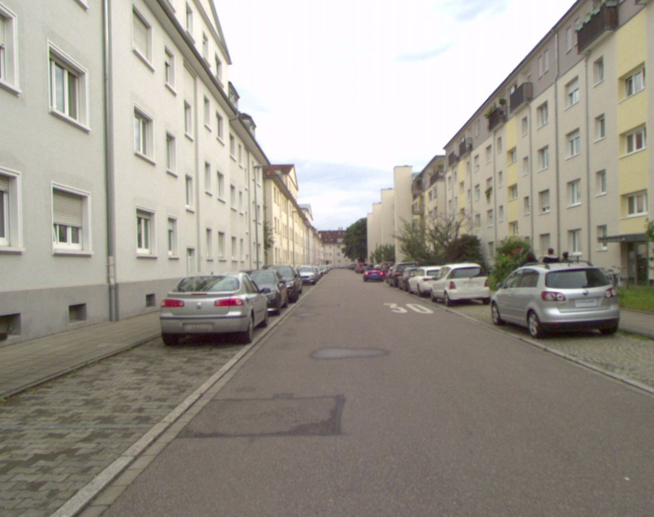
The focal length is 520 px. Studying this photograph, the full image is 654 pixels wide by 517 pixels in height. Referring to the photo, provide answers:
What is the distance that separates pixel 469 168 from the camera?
171 ft

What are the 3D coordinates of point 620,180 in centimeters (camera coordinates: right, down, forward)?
(1359, -359, 2372)

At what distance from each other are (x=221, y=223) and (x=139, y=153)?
10.6 metres

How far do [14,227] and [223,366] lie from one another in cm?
514

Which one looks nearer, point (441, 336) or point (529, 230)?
point (441, 336)

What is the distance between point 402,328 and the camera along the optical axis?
1344cm

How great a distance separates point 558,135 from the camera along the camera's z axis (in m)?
30.4

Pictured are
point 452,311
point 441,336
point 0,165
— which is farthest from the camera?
point 452,311

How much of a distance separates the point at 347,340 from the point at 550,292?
433 cm

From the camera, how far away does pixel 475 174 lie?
49.2 metres

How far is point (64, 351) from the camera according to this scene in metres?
10.1

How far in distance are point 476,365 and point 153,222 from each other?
12.5 meters

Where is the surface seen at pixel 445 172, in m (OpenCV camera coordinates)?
(15.85, -11.43, 69.40)

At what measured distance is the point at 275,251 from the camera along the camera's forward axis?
2032 inches

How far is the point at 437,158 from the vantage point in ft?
225

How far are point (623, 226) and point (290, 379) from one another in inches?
851

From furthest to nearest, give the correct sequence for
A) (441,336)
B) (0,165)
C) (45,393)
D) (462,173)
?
1. (462,173)
2. (441,336)
3. (0,165)
4. (45,393)

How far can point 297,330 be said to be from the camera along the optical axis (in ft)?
44.2

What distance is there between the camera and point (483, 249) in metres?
46.7

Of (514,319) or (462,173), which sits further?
(462,173)

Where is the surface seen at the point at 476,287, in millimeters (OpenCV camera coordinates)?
(5605, 1104, 19291)

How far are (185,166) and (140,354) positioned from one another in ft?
40.7

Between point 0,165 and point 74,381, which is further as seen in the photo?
point 0,165
